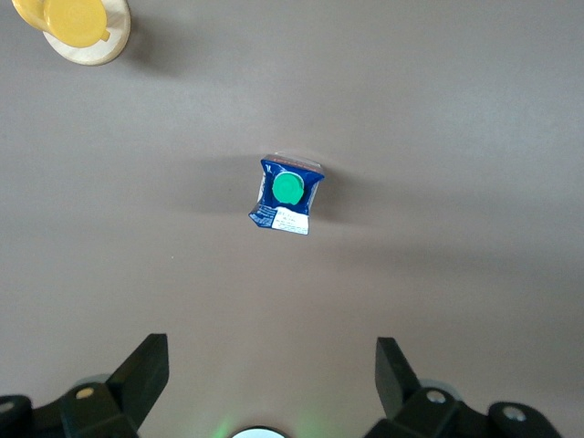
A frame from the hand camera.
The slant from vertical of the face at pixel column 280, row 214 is 75°.
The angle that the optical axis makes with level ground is 77°.
